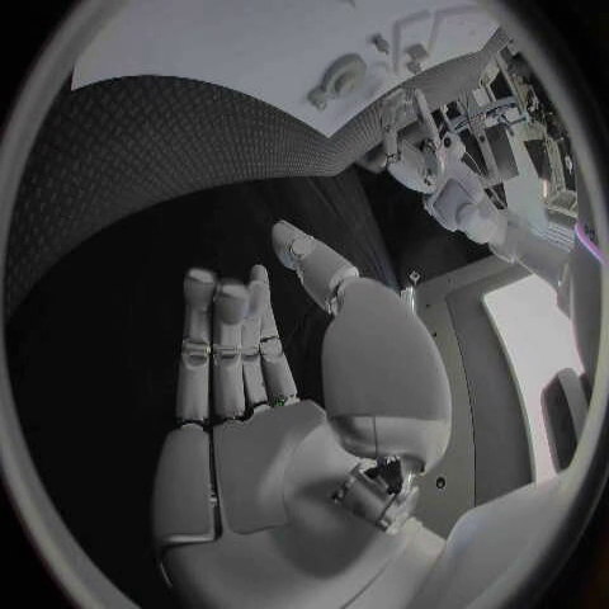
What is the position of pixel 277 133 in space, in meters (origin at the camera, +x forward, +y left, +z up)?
(0.201, 0.033, 0.199)

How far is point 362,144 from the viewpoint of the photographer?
1.443ft

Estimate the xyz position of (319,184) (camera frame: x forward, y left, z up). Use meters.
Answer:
(1.145, -0.143, 0.711)

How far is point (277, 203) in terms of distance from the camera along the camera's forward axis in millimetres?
784

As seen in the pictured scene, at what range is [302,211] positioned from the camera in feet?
3.080

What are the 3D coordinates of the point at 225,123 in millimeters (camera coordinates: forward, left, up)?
(129, 78, 151)

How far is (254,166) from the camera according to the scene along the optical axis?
9.72 inches

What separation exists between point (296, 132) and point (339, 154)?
28.0cm

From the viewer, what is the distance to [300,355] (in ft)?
2.392

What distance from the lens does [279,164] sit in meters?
0.296

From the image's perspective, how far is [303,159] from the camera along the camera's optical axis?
341 mm

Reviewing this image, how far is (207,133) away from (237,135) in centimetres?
4.4

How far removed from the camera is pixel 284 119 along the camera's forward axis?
0.590 feet

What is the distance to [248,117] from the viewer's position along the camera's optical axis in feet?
0.462
